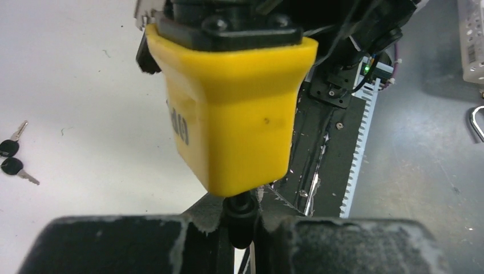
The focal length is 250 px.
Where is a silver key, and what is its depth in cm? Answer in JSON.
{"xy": [15, 136], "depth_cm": 34.2}
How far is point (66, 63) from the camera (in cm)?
37.3
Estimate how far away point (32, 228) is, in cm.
32.2
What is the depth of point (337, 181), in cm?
38.3
